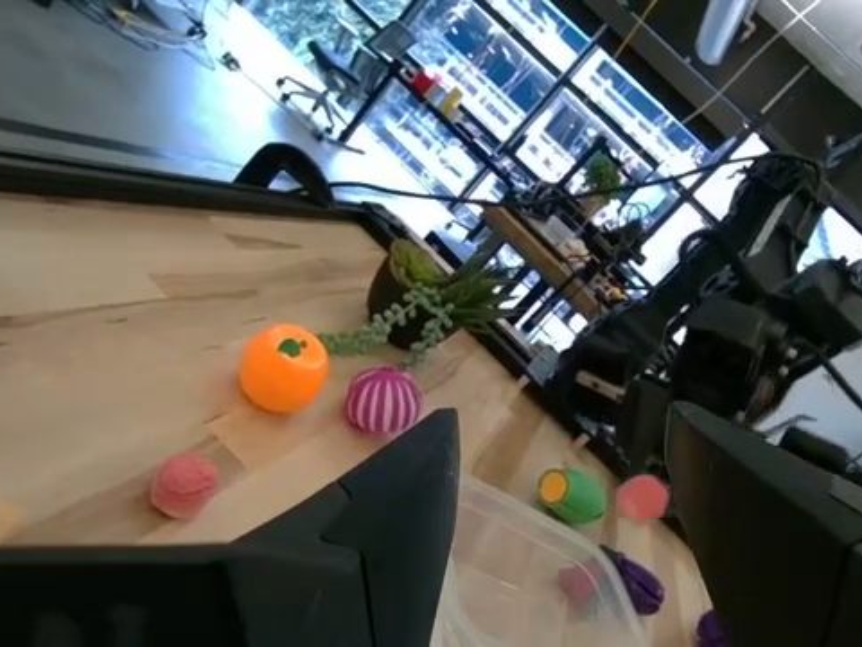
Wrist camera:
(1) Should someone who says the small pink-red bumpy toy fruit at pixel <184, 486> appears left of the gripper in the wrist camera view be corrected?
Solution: no
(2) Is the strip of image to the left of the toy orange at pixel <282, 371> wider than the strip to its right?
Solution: no
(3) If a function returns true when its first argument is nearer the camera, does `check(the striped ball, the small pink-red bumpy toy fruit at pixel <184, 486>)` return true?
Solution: no
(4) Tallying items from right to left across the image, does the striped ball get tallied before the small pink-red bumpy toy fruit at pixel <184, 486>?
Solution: yes
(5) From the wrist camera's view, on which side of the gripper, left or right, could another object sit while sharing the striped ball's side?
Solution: left
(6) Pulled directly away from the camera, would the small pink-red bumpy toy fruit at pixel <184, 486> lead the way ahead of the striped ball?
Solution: no
